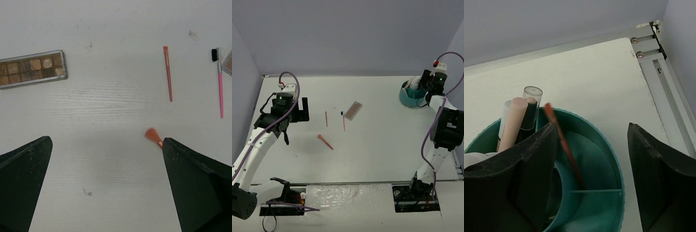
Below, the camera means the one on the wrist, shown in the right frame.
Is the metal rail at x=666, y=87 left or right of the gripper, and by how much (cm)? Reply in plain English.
Relative to the jaws, the side-to-side position of the metal rail at x=666, y=87 is 11.1 centimeters to the right.
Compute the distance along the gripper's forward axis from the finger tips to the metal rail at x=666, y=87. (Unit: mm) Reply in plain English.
The approach-axis offset between the TCP and the metal rail at x=666, y=87 is 146 millimeters.
